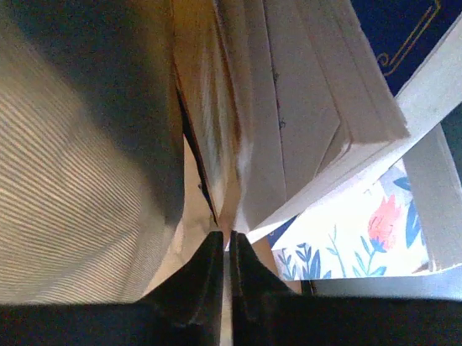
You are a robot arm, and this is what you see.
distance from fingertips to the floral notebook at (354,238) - 6.2 cm
